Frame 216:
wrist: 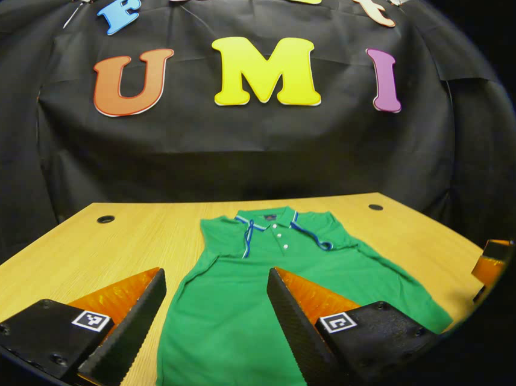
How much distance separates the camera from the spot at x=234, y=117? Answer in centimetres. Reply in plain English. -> 55.5 centimeters, roughly.
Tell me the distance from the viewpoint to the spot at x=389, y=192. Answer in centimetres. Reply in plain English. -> The spot at x=389, y=192 sits about 66.1 centimeters away.
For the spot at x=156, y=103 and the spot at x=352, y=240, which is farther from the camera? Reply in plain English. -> The spot at x=156, y=103, by depth.
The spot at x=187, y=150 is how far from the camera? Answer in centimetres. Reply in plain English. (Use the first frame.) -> Somewhere near 56.6 centimeters.
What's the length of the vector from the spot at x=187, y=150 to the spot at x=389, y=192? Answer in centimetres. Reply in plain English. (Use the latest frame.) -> Looks like 78.7 centimeters.
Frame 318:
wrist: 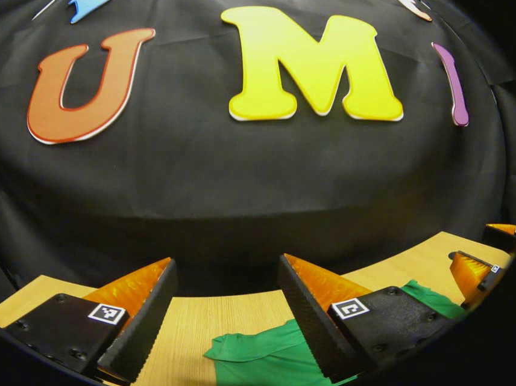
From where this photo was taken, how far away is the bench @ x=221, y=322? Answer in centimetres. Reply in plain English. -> I'd say 25.9 centimeters.
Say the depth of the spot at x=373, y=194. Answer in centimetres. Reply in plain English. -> 37.6 centimeters from the camera.
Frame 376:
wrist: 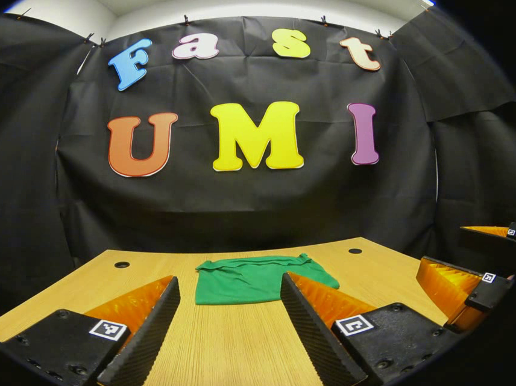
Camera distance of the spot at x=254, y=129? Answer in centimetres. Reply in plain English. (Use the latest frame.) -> 69.8 centimeters or so.
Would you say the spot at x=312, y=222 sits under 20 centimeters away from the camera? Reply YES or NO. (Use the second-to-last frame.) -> NO
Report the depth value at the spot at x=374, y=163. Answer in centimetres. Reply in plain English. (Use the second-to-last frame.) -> 37.6 centimeters from the camera.
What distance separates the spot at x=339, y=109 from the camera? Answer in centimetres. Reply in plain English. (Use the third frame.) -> It's 71.7 centimeters away.
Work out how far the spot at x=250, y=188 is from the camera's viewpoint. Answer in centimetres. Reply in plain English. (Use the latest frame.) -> 72.5 centimeters or so.
